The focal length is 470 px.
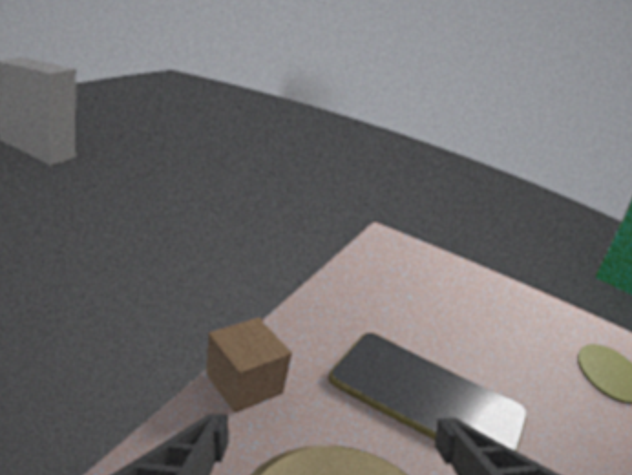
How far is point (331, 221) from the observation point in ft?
8.574

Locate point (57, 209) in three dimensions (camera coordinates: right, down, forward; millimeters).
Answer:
(-1325, -157, 2169)

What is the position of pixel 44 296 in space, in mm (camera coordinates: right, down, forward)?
(-1036, 218, 1585)

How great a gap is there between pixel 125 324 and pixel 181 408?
4.675ft

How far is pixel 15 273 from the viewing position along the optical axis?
1661 millimetres

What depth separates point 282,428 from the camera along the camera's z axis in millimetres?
289

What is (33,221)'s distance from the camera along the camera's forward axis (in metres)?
2.020

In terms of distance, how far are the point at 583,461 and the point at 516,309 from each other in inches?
7.99

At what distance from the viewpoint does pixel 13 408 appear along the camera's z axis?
1.125 metres

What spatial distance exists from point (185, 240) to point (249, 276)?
1.298ft

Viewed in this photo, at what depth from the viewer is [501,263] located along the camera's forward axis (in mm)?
2582

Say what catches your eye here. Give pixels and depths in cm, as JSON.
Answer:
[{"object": "phone", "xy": [422, 391], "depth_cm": 33.1}, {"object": "cube", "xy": [247, 364], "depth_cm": 28.0}, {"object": "coaster", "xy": [612, 373], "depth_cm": 39.4}]

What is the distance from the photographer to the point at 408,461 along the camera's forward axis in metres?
0.281

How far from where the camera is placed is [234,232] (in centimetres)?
229.7
